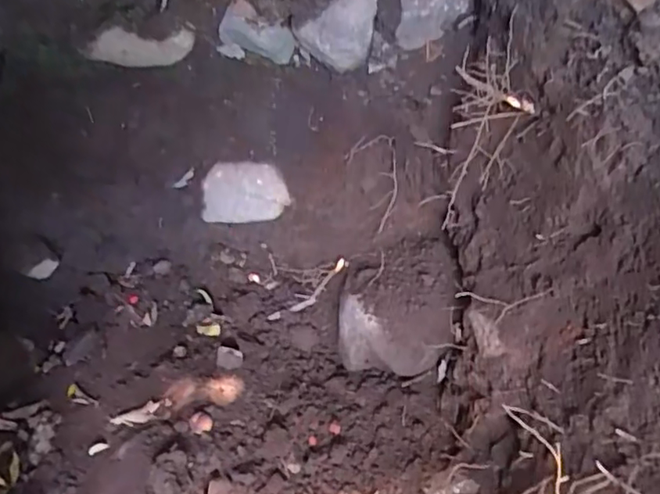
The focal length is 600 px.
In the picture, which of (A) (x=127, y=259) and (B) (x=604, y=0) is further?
(A) (x=127, y=259)

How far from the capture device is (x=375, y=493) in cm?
104.1

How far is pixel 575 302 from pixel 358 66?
1.870 ft

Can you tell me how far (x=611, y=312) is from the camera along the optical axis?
844 millimetres

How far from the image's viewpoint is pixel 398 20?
1.063 m

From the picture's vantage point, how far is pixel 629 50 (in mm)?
839

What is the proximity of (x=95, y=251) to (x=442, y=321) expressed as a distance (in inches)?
33.19

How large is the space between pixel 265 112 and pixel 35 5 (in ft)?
1.484

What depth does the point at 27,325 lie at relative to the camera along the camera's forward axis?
4.411 feet

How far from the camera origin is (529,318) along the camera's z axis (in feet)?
3.157

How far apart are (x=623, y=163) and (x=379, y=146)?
0.472 metres

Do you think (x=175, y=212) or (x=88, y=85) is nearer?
(x=88, y=85)

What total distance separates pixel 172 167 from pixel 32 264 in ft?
1.218

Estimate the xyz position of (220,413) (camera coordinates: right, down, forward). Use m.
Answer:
(-0.223, 0.337, 1.208)

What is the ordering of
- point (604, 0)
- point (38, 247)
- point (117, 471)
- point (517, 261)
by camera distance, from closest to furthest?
point (604, 0), point (517, 261), point (117, 471), point (38, 247)

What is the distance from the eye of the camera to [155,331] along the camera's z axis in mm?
1365

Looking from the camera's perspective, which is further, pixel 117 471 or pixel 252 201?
pixel 252 201

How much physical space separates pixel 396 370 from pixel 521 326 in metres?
0.296

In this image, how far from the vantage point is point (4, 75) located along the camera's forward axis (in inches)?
44.44

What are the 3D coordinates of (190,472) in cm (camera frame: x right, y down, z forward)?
(-26.4, 42.7, 112.8)

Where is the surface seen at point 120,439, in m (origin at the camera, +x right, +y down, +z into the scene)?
(-0.422, 0.389, 1.203)

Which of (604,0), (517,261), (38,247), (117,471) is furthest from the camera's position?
(38,247)

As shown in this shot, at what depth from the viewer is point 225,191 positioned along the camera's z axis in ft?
4.334
